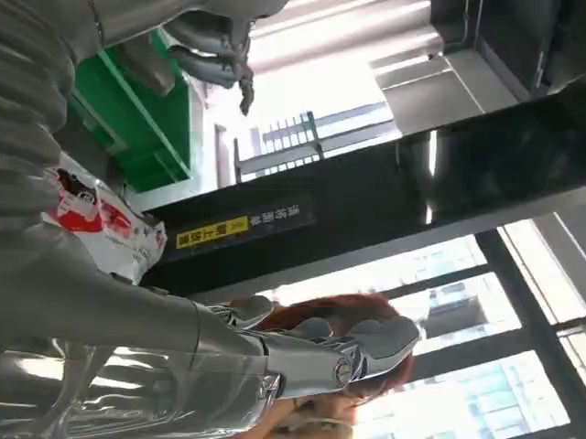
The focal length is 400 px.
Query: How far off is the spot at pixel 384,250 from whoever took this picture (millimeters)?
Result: 433
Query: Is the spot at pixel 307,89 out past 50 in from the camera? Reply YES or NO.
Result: YES
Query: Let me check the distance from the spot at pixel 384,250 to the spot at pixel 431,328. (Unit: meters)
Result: 2.286
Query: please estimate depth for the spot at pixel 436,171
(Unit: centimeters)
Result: 45.1
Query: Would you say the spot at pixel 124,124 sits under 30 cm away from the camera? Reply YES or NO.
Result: NO
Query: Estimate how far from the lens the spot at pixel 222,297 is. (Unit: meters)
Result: 0.457
